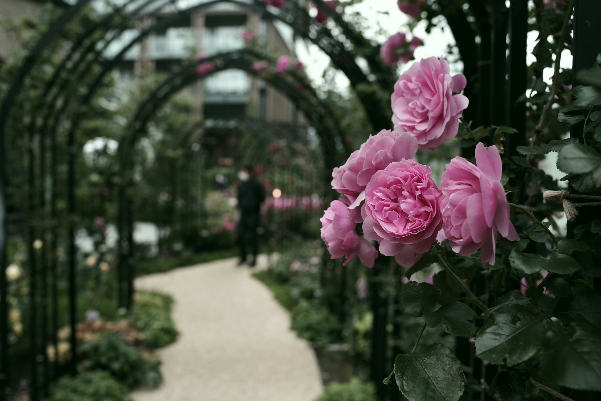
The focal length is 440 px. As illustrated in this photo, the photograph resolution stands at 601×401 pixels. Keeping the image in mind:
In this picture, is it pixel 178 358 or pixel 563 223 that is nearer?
pixel 563 223

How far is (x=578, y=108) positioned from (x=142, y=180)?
846 cm

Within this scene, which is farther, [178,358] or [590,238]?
[178,358]

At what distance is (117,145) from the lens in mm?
4781

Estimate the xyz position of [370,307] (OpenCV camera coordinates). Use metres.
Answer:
(0.56, 0.86, 3.57)

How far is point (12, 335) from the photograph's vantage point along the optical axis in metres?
3.23

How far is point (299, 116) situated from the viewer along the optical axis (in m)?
23.7

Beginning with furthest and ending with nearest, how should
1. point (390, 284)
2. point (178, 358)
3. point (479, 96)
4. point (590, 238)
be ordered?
point (178, 358)
point (390, 284)
point (479, 96)
point (590, 238)

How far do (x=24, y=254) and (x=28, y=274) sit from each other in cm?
96

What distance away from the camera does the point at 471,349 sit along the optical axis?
1174mm

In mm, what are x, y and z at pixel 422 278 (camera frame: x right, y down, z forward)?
(774, 497, 2830)

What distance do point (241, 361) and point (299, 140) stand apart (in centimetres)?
509

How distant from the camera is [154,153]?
859 cm

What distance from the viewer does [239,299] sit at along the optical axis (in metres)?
5.82

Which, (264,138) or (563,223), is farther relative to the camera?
(264,138)

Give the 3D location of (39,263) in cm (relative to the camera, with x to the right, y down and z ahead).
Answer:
(-201, 49, 342)

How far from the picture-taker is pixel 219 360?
400cm

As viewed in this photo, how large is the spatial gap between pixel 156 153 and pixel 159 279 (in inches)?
109

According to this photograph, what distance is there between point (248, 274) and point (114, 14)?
16.5 ft

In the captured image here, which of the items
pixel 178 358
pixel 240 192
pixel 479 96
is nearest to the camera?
pixel 479 96

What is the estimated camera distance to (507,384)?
0.57m

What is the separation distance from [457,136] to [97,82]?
298 centimetres

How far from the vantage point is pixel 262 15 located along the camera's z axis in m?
3.17
